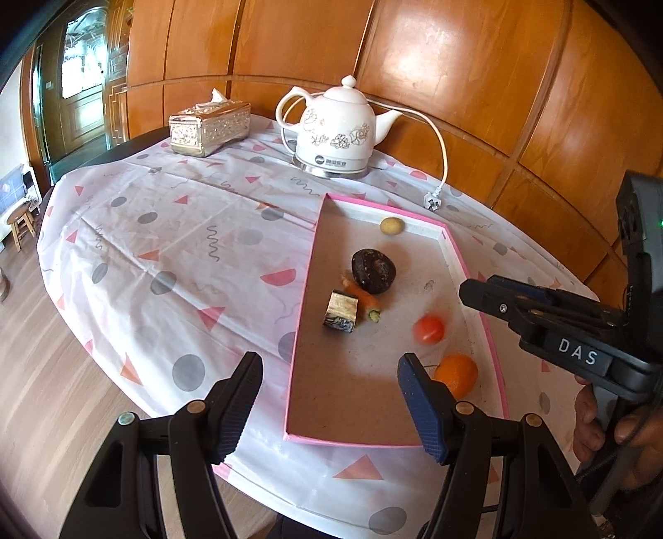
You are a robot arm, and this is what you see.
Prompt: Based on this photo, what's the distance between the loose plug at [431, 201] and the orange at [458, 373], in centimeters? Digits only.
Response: 34.7

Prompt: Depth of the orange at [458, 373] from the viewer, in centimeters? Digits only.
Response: 17.7

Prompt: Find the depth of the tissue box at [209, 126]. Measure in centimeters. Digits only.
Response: 40.0

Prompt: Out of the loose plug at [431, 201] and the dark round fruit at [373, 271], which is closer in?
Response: dark round fruit

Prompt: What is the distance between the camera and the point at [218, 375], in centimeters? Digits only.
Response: 17.7

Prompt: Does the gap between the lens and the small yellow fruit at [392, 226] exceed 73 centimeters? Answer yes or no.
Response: no

